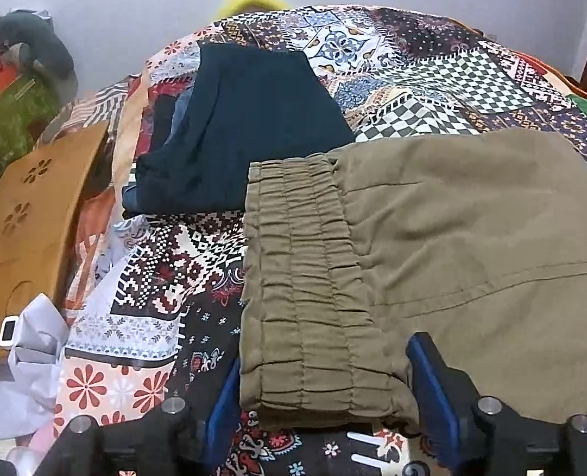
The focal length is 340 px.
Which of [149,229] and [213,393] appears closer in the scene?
[213,393]

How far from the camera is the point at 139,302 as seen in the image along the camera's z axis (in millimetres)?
288

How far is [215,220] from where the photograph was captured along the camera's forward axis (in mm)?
374

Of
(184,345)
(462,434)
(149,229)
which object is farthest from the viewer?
(149,229)

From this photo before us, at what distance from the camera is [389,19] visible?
0.612 metres

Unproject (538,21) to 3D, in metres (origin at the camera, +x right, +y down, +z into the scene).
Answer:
(1.422, -1.368, 1.283)

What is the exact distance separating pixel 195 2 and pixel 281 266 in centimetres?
149.6

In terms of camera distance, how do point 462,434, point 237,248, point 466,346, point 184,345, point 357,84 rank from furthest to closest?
point 357,84, point 237,248, point 184,345, point 466,346, point 462,434

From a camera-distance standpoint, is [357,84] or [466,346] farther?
[357,84]

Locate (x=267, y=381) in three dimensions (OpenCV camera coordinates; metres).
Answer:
(-0.009, 0.043, 0.095)

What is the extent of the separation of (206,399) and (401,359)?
2.63 inches

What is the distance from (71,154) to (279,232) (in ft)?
2.056

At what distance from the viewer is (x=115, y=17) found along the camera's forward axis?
1.076 metres

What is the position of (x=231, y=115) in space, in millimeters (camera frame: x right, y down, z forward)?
(-82, -157, 406)

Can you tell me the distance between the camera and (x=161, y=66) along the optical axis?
60.2 cm

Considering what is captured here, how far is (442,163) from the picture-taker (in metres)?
0.189

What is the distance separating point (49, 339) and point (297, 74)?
0.511m

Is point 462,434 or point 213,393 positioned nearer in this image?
point 462,434

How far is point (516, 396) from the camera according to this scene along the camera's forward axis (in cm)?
9.3

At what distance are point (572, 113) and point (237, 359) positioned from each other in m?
0.600

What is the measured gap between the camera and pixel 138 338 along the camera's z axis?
26.5cm

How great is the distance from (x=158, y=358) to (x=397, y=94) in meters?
0.384

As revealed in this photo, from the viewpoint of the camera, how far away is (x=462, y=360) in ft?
0.351
